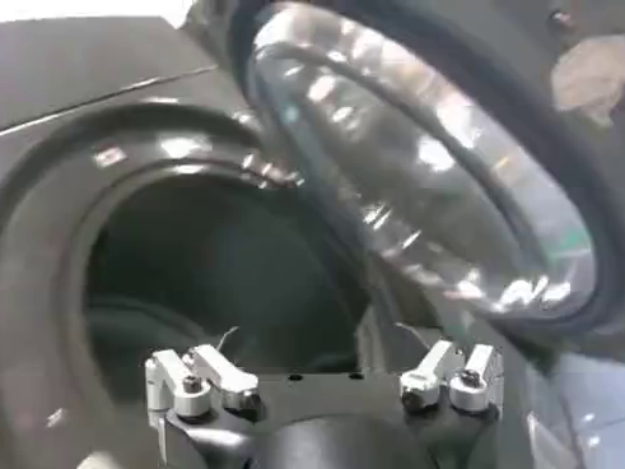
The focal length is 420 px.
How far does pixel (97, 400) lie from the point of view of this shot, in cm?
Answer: ~31.7 centimeters
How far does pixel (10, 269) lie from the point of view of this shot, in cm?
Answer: ~32.3 centimeters
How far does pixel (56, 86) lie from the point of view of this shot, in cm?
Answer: ~47.0 centimeters
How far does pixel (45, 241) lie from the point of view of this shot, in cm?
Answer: ~34.9 centimeters
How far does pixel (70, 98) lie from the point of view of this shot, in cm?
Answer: ~47.3 centimeters
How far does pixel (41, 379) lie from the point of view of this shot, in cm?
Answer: ~30.1 centimeters
